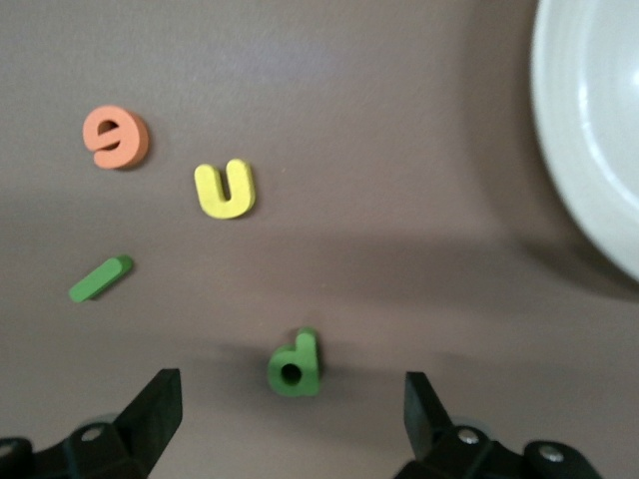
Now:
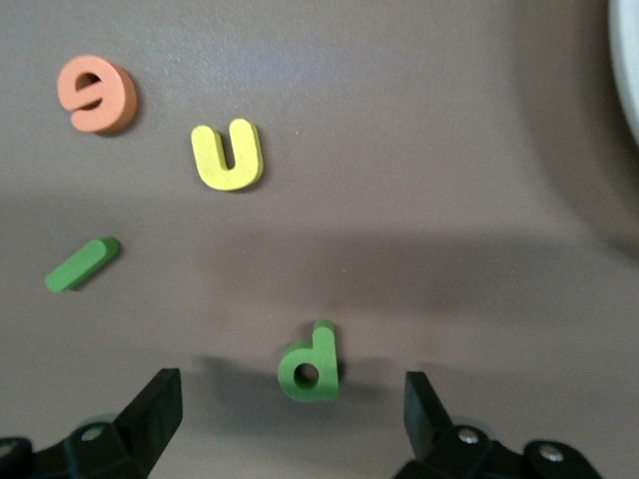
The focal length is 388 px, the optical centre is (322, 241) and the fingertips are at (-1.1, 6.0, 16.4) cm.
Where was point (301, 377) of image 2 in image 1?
[286, 375]
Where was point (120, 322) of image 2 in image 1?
[132, 327]
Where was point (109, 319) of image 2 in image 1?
[123, 325]
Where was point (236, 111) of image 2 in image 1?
[232, 151]
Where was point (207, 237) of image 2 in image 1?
[207, 256]
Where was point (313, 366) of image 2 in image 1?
[296, 366]
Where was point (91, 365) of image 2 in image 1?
[106, 364]
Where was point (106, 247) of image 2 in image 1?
[121, 264]
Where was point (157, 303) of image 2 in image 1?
[164, 311]
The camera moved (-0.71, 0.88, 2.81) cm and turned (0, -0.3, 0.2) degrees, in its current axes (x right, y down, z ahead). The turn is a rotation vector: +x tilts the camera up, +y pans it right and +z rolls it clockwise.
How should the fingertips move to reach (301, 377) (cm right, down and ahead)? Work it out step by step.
In image 1: (286, 375)
Lens distortion: small
With the camera's turn undone = (286, 375) rotated by (0, 0.3, -0.2) degrees = (289, 375)
Disparity in x = 289 - 301 = -12 px
Pixels from centre = 289 - 322 = -33 px
Depth = (focal length * move right - pixels from centre * move ahead) / disparity = (388 * (-0.71) - (-33) * 2.81) / (-12) = (-275.48 - (-92.73)) / (-12) = -182.75 / (-12) = 15.2 cm
Right of the camera = (x - centre x) * depth / focal length = (301 - 322) * 15.2 / 388 = -0.8 cm
Down from the camera = (y - centre y) * depth / focal length = (377 - 241) * 15.2 / 388 = 5.3 cm
From the fingertips = (right, down, depth) - fingertips = (-0.8, 5.3, 15.2) - (-1.1, 6.0, 16.4) = (0.3, -0.7, -1.2) cm
Between the fingers? yes
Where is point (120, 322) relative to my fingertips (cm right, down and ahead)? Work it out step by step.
In image 1: (132, 327)
Lens distortion: small
With the camera's turn undone = (132, 327) rotated by (0, 0.3, -0.2) degrees = (135, 327)
Disparity in x = 135 - 120 = 15 px
Pixels from centre = 135 - 322 = -187 px
Depth = (focal length * move right - pixels from centre * move ahead) / disparity = (388 * (-0.71) - (-187) * 2.81) / 15 = (-275.48 - (-525.47)) / 15 = 249.99 / 15 = 16.7 cm
Right of the camera ≈ -8.8 cm
Down from the camera ≈ 3.6 cm
From the fingertips = (right, down, depth) - fingertips = (-8.8, 3.6, 16.7) - (-1.1, 6.0, 16.4) = (-7.7, -2.4, 0.3) cm
Between the fingers? no
